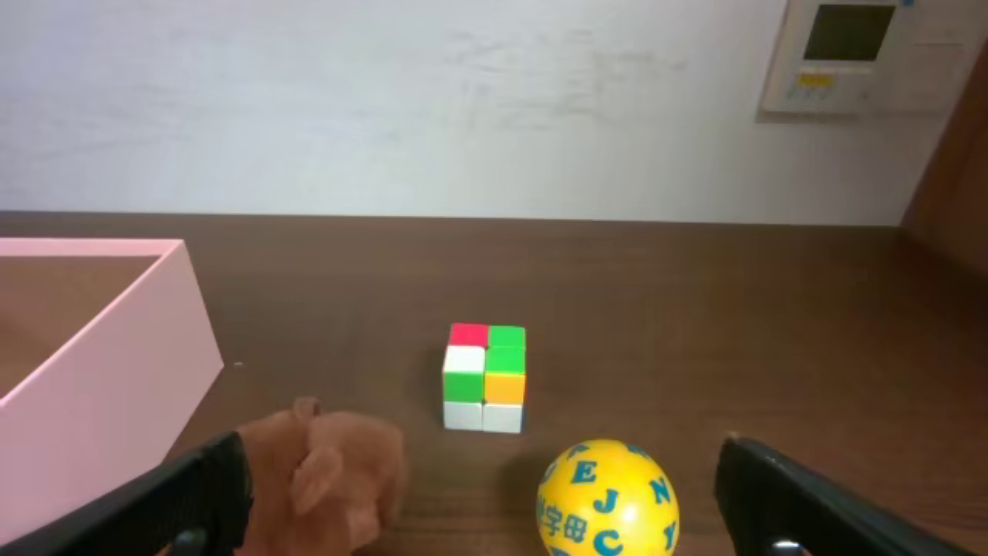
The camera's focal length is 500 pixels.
Prompt: Would a student be correct in claiming the camera is closer to the yellow letter ball than to the colour cube at (485, 349)?
Response: Yes.

Prompt: A curtain drawn across the picture starting from the left side would cover which first, the colour cube at (485, 349) or the brown plush?
Response: The brown plush.

Prompt: Which side edge of the image, left or right, would the brown plush reach first if pushed sideways along the shortest route out?
Response: Left.

Prompt: In standard image coordinates, where y grows downward, which of the yellow letter ball or the colour cube at (485, 349) has the larger y value?
Response: The yellow letter ball.

